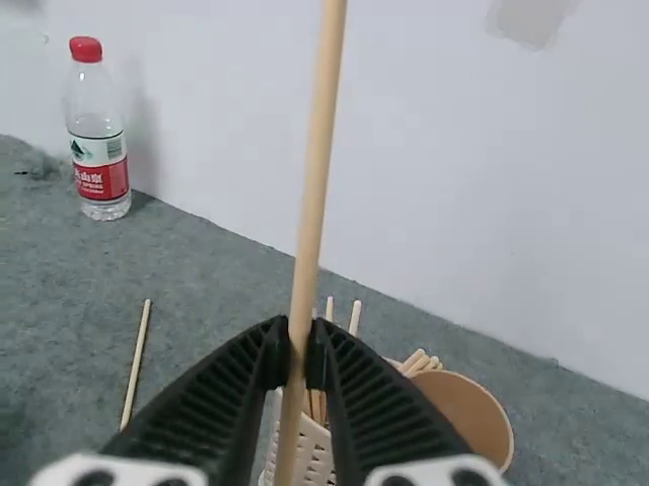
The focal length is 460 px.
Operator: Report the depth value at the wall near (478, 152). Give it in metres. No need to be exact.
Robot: The wall near (478, 152) sits about 0.48m away.
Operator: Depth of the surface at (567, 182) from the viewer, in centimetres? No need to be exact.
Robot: 46cm.
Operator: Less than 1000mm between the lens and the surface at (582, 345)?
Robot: Yes
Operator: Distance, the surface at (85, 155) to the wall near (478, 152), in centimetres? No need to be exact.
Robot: Roughly 46cm in a straight line.
